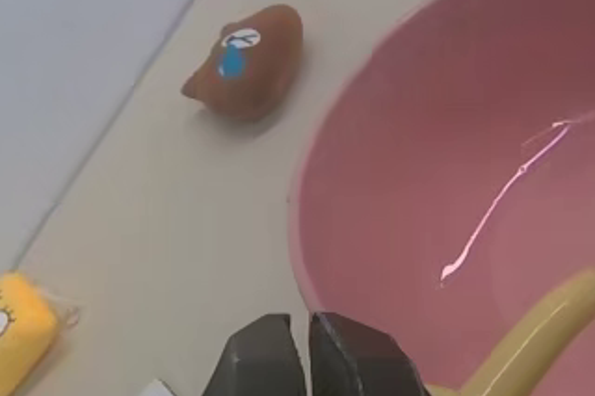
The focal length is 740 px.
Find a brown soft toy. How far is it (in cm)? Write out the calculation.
Position in the image: (246, 73)
Edge pixels: (219, 112), (291, 8)
Apparent span = sqrt((291 - 219)^2 + (112 - 8)^2) = 126 px
Real span: about 9.4 cm
Depth = focal length * real span / apparent span = 740 * 9.4 / 126 = 55.2 cm
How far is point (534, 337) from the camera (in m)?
0.118
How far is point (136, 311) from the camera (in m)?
0.516
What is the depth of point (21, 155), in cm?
63.0
